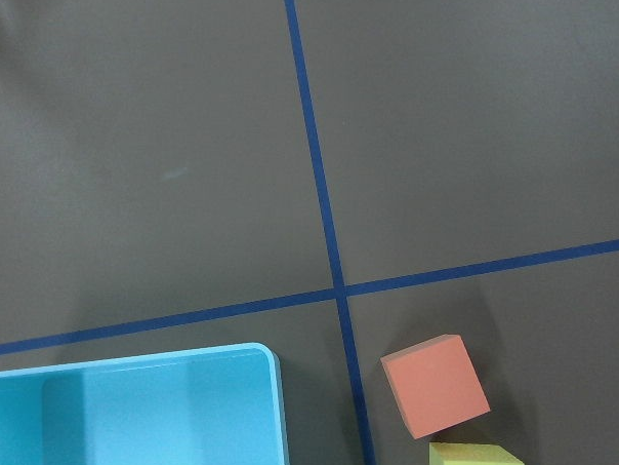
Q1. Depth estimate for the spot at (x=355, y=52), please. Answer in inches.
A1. ~19.5 in

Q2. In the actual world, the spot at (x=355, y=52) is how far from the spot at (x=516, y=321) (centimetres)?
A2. ~30.9 cm

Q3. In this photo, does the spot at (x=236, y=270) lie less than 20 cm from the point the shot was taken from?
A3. no

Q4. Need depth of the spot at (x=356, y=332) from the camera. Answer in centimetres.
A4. ~44.4 cm

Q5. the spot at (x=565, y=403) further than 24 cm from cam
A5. yes

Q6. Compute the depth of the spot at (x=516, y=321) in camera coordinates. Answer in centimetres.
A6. ~43.8 cm

